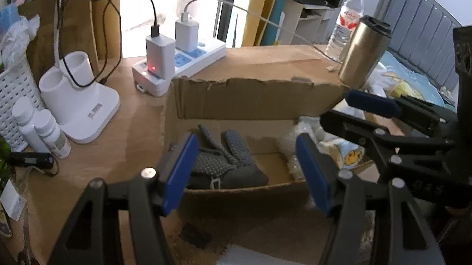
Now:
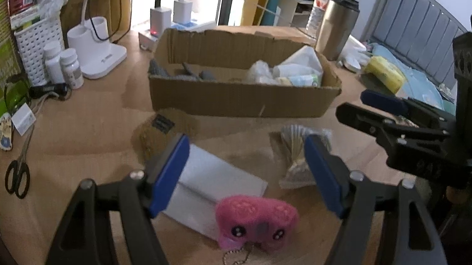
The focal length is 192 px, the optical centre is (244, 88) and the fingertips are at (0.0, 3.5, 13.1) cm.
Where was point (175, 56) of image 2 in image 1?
[186, 110]
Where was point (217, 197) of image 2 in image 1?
out of view
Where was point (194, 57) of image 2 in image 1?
[211, 111]
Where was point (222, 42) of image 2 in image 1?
[249, 93]
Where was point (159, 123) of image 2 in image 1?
[189, 235]
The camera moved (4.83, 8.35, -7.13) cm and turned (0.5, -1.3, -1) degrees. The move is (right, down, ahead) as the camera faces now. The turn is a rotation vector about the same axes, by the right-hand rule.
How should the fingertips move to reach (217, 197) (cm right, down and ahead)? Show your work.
In image 1: out of view, so can't triangulate
Depth ≈ 16.1 cm
Right of the camera ≈ -2.6 cm
Down from the camera ≈ 10.5 cm
Offset = (right, down, depth) − fingertips = (-2.6, 10.5, 16.1) − (0.0, 3.5, 13.1) = (-2.6, 7.0, 3.0) cm
If I closed now, would that point be between the fingertips? no
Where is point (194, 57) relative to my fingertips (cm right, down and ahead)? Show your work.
In image 1: (211, 111)
Lens distortion: small
Corrected for the turn = (211, 111) rotated by (-0.5, 1.3, 1) degrees = (215, 112)
Disparity in y = 112 − 57 = 55 px
Pixels from centre = 112 − 88 = 24 px
Depth = (focal length × move down − pixels from centre × move ahead) / disparity = (192 × 8.35 − 24 × (-7.13)) / 55 = (1603.2 − (-171.12)) / 55 = 1774.32 / 55 = 32.3 cm
Right of the camera ≈ -8.8 cm
Down from the camera ≈ -5.4 cm
Offset = (right, down, depth) − fingertips = (-8.8, -5.4, 32.3) − (0.0, 3.5, 13.1) = (-8.8, -8.9, 19.2) cm
If I closed now, would that point be between the fingertips? no
